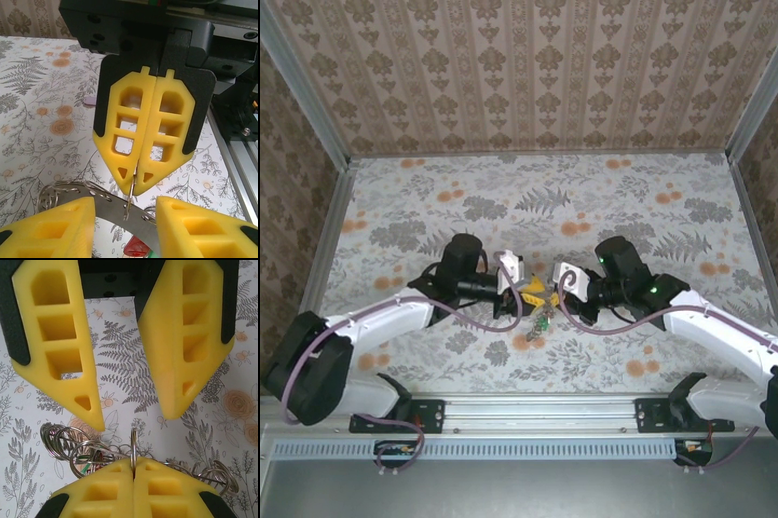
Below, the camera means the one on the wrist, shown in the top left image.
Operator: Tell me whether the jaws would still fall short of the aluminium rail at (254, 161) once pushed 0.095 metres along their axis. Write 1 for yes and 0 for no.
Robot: 1
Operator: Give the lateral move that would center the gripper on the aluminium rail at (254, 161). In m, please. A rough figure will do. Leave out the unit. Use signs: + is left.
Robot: -0.20
